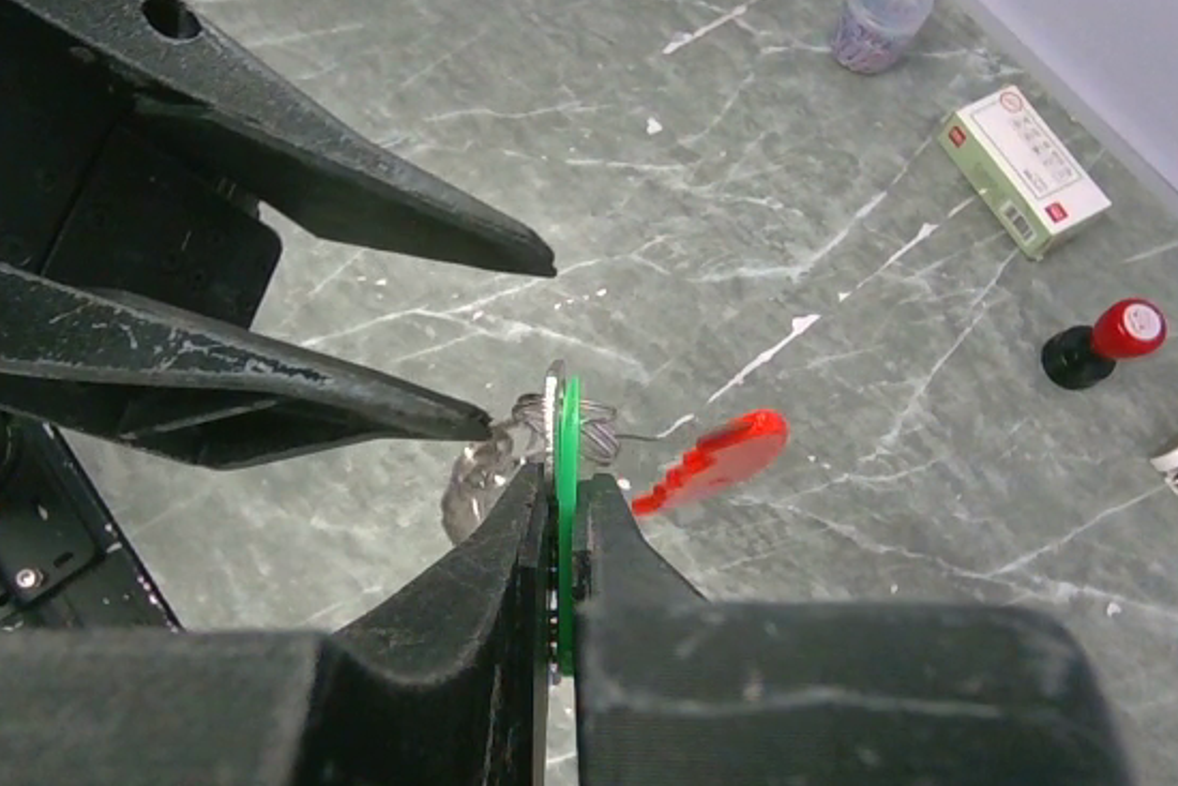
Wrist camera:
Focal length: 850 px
- Let me know the length of the white box. Answer in m.
= 0.113
- Estimate the distance between the camera and the red-and-black knob. Answer in m.
= 0.516
- Between the green key and the white box, what's closest to the camera?
= green key
